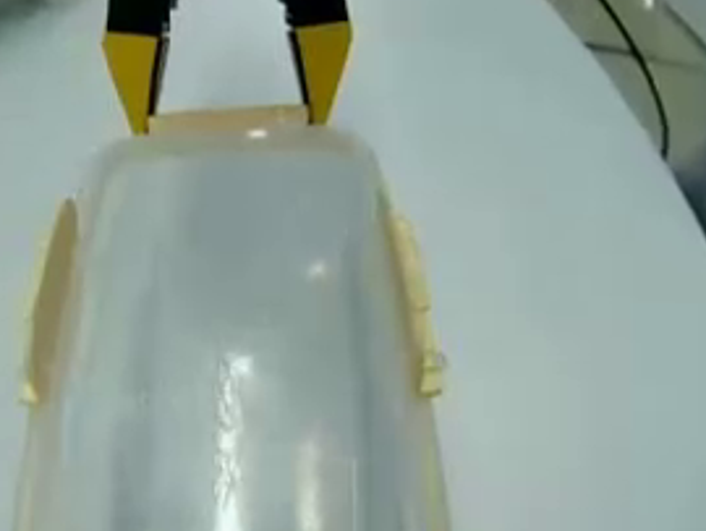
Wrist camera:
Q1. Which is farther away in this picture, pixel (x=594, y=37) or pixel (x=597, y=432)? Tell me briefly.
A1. Of pixel (x=594, y=37) and pixel (x=597, y=432), the camera is farther from pixel (x=594, y=37).

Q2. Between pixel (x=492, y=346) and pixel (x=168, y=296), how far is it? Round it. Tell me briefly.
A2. The straight-line distance between pixel (x=168, y=296) and pixel (x=492, y=346) is 15 centimeters.

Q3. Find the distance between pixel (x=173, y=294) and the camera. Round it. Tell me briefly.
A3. The camera is separated from pixel (x=173, y=294) by 22 centimeters.

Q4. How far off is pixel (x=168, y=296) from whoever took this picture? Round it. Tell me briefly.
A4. Along the camera's viewing axis, pixel (x=168, y=296) is 22 centimeters out.

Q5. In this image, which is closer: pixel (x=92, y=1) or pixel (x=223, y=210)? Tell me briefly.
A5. For pixel (x=92, y=1) versus pixel (x=223, y=210), closer to the camera is pixel (x=223, y=210).

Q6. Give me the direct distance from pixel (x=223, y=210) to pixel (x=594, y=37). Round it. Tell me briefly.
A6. Pixel (x=594, y=37) lies at a distance from pixel (x=223, y=210) of about 240 centimeters.

